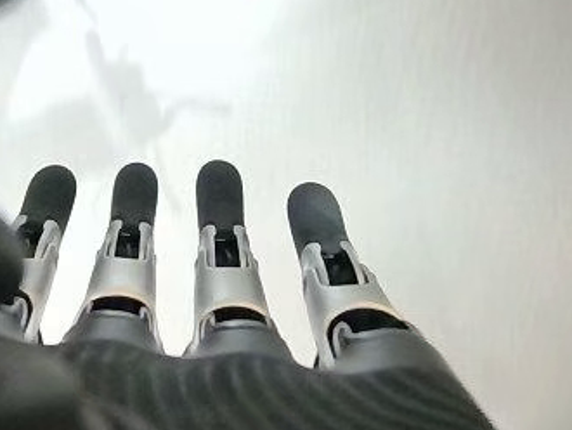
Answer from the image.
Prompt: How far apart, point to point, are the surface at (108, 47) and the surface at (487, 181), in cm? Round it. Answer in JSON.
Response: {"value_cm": 43}

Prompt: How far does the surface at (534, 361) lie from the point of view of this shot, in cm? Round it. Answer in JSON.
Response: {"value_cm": 79}

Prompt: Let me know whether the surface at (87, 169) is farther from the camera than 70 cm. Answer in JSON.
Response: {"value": false}

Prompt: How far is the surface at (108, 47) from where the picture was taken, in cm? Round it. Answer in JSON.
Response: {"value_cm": 49}

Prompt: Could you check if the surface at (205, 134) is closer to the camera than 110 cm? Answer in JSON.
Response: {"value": true}

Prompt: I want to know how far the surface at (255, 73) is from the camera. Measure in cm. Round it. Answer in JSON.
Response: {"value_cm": 54}

